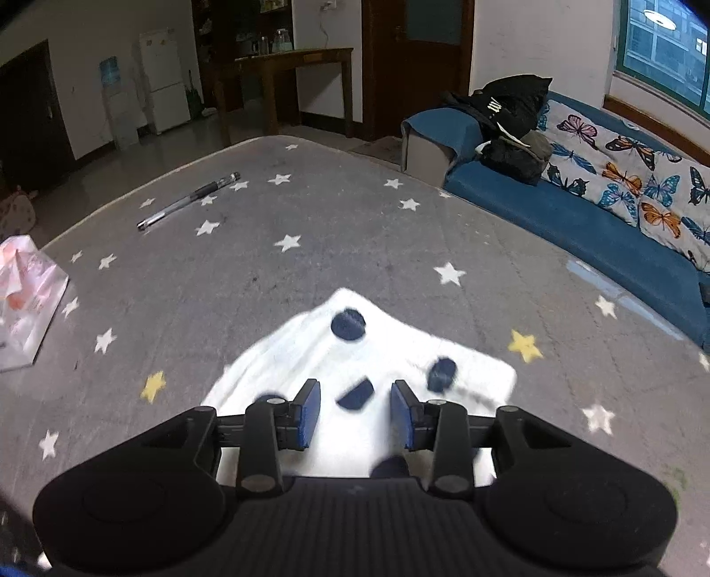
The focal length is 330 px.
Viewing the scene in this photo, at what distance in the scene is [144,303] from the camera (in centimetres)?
23.9

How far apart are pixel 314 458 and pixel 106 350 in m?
0.183

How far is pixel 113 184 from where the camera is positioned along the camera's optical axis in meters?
2.214

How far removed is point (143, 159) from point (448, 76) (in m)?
2.846

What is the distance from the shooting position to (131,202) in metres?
0.380

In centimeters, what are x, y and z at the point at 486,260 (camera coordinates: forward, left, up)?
(26.9, -11.4, 4.1)

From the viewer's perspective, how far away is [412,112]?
6.666 ft

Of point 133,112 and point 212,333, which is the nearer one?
point 212,333

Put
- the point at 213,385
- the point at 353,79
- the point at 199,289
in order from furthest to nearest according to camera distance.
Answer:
the point at 353,79
the point at 199,289
the point at 213,385

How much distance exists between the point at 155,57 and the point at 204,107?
1.032m

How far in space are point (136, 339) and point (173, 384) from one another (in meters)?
0.060

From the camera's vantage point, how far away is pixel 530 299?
0.773 feet

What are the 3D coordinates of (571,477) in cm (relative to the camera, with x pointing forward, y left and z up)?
(5.1, -4.5, -3.5)

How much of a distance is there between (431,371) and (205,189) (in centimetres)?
34.9

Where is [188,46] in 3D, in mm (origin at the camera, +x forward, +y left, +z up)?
(2748, 2058, 3250)

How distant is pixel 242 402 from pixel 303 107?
3094 millimetres

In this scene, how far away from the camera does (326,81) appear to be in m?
2.225

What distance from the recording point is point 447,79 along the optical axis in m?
1.694

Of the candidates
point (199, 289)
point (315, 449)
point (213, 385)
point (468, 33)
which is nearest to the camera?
point (315, 449)

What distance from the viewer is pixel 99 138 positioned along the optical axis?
2.796 meters

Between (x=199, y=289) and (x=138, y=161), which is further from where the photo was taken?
(x=138, y=161)

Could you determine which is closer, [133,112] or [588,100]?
[588,100]

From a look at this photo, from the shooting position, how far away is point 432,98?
1861 millimetres
